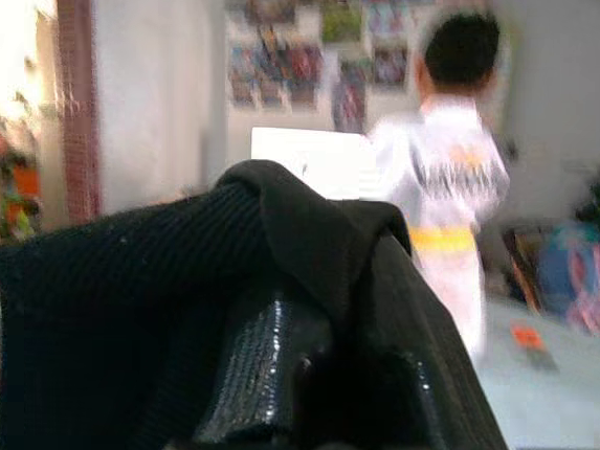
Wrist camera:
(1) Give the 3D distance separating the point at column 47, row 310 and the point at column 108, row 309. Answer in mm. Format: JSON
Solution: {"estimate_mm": 10}
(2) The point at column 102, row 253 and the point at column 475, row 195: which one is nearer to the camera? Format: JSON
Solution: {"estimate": "point at column 102, row 253"}
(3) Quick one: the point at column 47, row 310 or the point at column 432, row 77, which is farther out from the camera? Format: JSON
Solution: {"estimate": "point at column 432, row 77"}
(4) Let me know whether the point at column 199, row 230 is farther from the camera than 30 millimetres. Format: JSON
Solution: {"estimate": true}
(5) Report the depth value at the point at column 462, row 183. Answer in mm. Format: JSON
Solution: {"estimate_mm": 1012}
